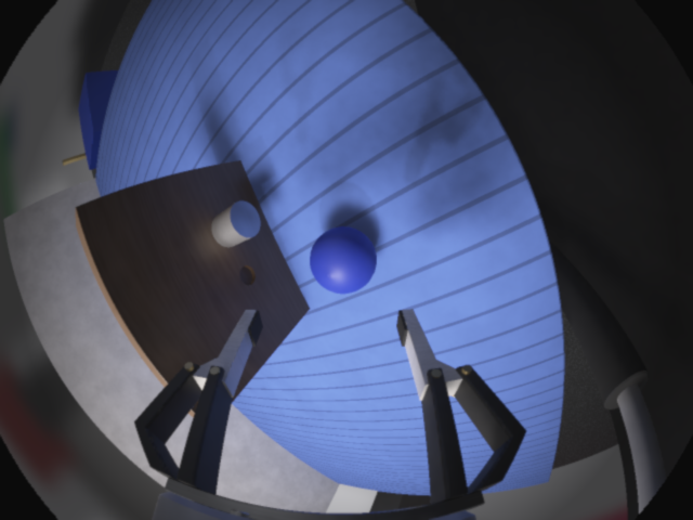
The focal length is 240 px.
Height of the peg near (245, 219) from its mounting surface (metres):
0.031 m
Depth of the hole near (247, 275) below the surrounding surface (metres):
0.005 m
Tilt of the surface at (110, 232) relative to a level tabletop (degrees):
90 deg
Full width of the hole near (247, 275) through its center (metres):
0.019 m
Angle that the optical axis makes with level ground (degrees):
57 deg
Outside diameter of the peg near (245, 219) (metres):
0.033 m
